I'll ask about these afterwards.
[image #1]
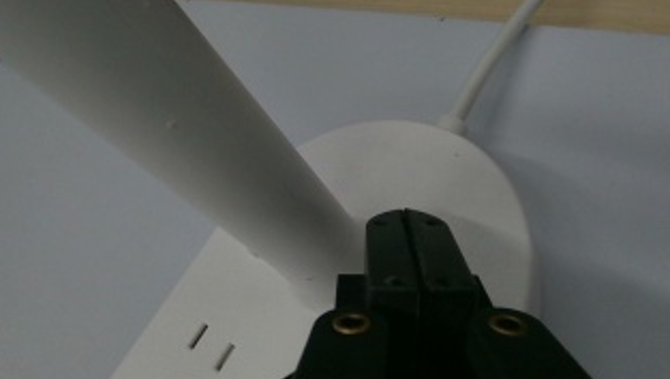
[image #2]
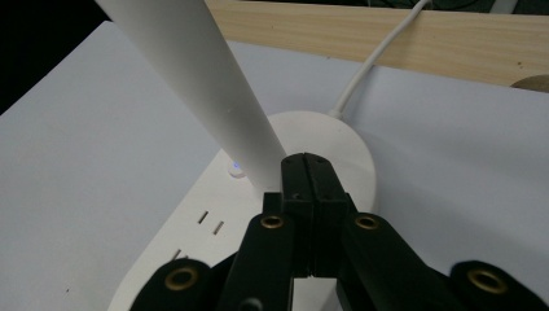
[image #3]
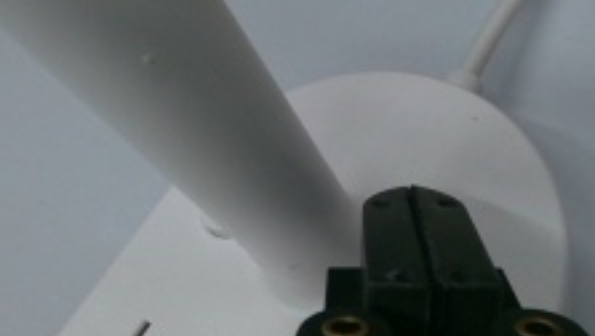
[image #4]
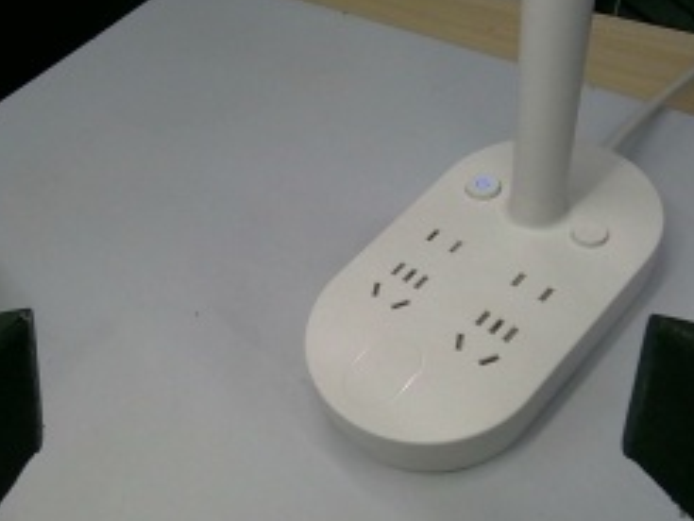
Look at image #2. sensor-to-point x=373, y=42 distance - 26 cm
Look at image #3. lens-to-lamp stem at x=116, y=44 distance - 6 cm
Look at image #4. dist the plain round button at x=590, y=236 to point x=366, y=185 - 13 cm
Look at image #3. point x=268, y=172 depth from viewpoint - 9 cm
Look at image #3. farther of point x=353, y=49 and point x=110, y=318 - point x=353, y=49
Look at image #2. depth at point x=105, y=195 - 24 cm
